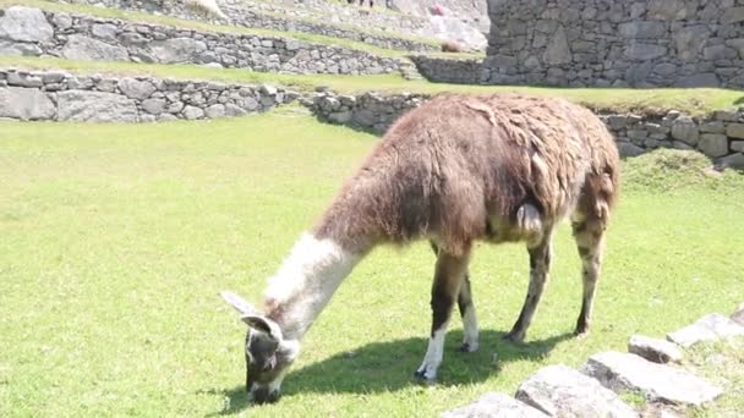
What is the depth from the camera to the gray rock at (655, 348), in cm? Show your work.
Edge pixels: (627, 344), (682, 355)
Actual span across the view ≈ 37.2 cm
Span in pixels = √((682 - 627)² + (355 - 344)²) = 56 px
Focal length ≈ 740 px
Depth = focal length · actual span / span in pixels = 740 · 37.2 / 56 = 491.6 cm
